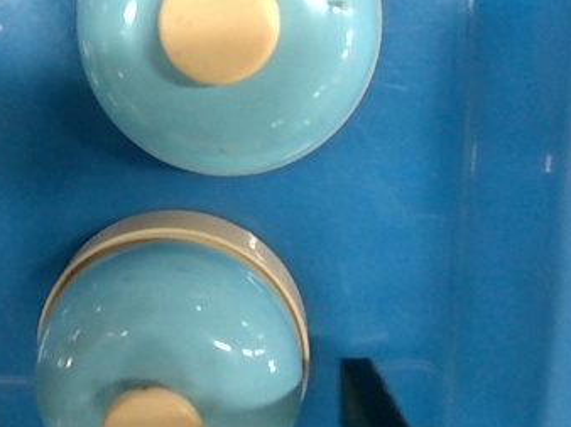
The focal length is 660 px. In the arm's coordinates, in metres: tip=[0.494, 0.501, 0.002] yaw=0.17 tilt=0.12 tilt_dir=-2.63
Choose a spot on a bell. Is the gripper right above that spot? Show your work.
Bell: pixel (174, 378)
Where the gripper would land: (160, 375)
Error right in the picture: about 0.009 m
Error up in the picture: about 0.020 m
Picture right, in the arm's axes = (cos(yaw), sin(yaw)) = (cos(0.17), sin(0.17)) = (0.986, 0.169)
Picture up, in the arm's axes = (-sin(yaw), cos(yaw)) = (-0.169, 0.986)
Move = error right * picture right + error up * picture up = 0.009 * (0.986, 0.169) + 0.020 * (-0.169, 0.986) = (0.005, 0.021) m
New position = tip + move = (0.494, 0.501) + (0.005, 0.021) = (0.499, 0.522) m
Length of the move = sqrt(0.005^2 + 0.021^2) = 0.022 m
Lined up (within 0.02 m)? 0.022 >= 0.02, so no
